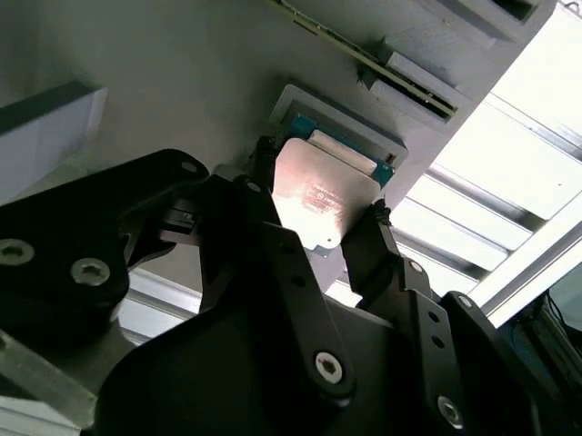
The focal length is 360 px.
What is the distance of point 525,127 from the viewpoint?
0.521 feet

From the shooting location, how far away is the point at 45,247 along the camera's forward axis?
0.06m

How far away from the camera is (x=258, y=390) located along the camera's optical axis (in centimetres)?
6.2

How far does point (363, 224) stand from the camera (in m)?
0.15

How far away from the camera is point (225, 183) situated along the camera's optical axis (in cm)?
11.4

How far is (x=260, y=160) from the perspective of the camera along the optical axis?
131 millimetres

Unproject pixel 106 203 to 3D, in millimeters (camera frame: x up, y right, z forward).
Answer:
(3, -41, 80)

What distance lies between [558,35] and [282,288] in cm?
15.1

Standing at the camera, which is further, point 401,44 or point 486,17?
point 401,44

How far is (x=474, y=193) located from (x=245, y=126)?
0.12m

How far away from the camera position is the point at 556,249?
0.19 m

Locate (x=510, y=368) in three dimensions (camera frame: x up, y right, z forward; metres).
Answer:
(-0.037, 0.054, 0.086)

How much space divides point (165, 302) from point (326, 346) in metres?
0.19

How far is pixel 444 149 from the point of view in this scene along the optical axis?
0.17 m

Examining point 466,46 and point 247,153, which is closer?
point 466,46

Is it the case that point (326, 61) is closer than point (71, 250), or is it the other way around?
point (71, 250)

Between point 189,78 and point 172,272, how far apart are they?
0.11 m
